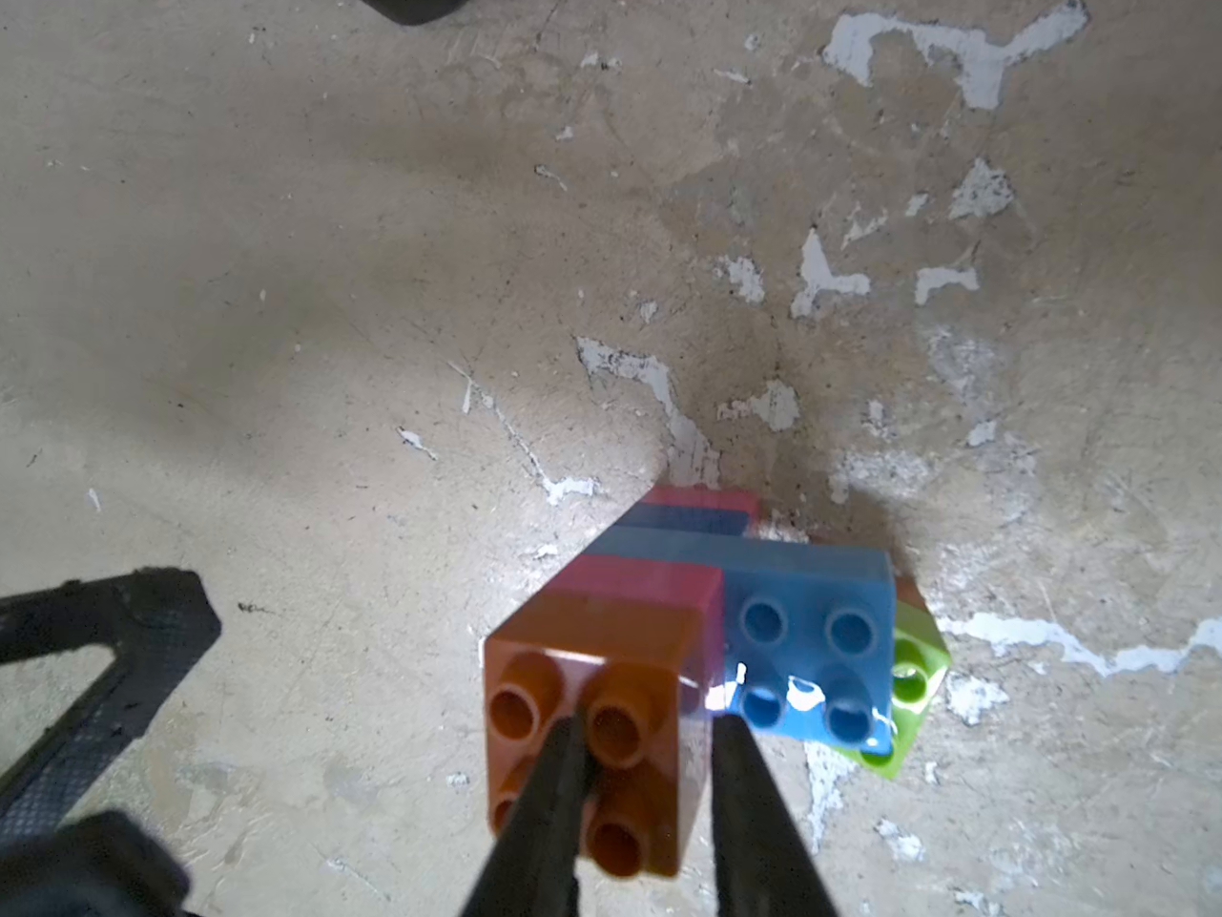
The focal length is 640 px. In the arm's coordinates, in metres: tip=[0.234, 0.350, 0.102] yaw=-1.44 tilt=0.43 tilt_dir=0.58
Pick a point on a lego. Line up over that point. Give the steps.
Lego: pixel (811, 598)
Spot straight below the gripper: (648, 755)
Offset right in the image ≈ 0.025 m
Offset up in the image ≈ 0.012 m
Image right, in the arm's axes = (cos(yaw), sin(yaw)) = (cos(-1.44), sin(-1.44)) = (0.130, -0.991)
Image up, in the arm's axes = (-sin(yaw), cos(yaw)) = (0.991, 0.130)
Move = offset right × image right + offset up × image up = 0.025 × (0.130, -0.991) + 0.012 × (0.991, 0.130) = (0.015, -0.023) m
New position = tip + move = (0.234, 0.350) + (0.015, -0.023) = (0.249, 0.327) m
Length of the move = √(0.015² + (-0.023)²) = 0.027 m
Lined up before moving (within 0.02 m)? 0.027 ≥ 0.02, so no
